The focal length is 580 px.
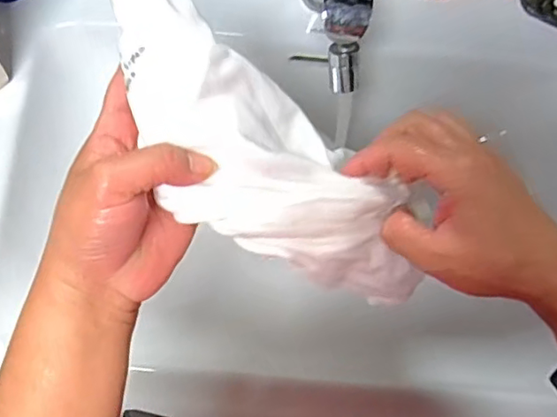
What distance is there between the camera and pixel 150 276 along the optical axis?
1.000 ft

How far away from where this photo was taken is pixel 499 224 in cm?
32.0

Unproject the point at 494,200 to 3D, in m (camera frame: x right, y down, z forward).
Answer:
(0.113, -0.004, 0.322)

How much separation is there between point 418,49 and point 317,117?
0.128 metres

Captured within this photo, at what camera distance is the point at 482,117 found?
647 millimetres

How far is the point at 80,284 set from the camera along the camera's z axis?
28.6 cm

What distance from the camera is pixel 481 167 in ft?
1.070

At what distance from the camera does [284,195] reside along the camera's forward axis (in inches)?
12.69

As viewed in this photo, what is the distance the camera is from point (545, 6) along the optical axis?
2.112ft

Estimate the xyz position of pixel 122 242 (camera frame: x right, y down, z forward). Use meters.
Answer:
(-0.079, 0.017, 0.282)

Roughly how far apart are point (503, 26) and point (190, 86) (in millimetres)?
453

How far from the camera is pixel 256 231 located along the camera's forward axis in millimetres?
330

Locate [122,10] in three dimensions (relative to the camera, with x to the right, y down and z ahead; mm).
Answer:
(-78, -98, 279)

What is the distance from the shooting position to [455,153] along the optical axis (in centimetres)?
33.2

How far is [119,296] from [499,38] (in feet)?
1.659
